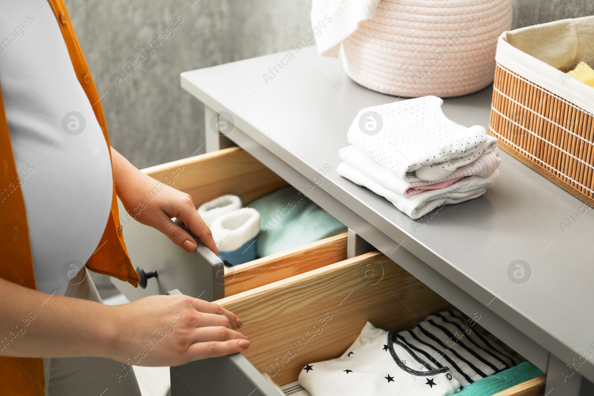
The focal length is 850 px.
Question: Next: overall length of the pink folded baby garment at (x=414, y=186).
Answer: 188mm

Question: Please identify which of the mint green folded clothing at (x=291, y=221) and the striped baby garment at (x=457, y=347) is nearest the camera.
Answer: the striped baby garment

